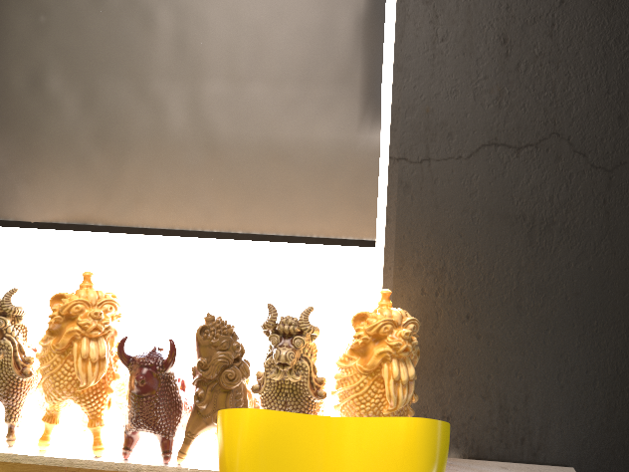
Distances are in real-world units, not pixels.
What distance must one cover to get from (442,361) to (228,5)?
1.74 m

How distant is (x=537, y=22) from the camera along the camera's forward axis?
11.1ft

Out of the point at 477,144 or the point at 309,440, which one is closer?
the point at 309,440

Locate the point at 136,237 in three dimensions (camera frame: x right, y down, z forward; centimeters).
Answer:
(-82, 0, 409)

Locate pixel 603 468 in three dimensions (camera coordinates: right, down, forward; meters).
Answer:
(1.09, 0.87, 3.38)

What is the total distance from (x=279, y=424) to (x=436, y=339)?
116 cm

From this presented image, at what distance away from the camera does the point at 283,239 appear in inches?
147

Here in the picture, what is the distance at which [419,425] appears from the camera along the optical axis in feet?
7.90

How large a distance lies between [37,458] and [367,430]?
4.45ft

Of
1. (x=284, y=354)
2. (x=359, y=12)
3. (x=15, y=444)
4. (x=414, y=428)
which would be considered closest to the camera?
(x=414, y=428)

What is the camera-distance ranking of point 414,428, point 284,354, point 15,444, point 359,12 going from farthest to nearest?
point 359,12 > point 15,444 > point 284,354 > point 414,428

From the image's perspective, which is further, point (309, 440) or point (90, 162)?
point (90, 162)

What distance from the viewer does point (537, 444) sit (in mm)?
3406

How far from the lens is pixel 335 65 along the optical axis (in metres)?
3.69

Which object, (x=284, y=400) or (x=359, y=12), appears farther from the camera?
(x=359, y=12)

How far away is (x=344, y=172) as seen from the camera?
12.1 ft

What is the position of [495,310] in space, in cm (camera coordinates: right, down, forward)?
(70, 28, 341)

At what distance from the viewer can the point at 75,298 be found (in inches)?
123

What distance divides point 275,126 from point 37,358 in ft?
4.33

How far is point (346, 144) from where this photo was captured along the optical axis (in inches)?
145

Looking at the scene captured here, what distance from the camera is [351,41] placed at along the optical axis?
12.1ft

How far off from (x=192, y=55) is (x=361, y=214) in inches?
39.4

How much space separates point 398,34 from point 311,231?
909mm
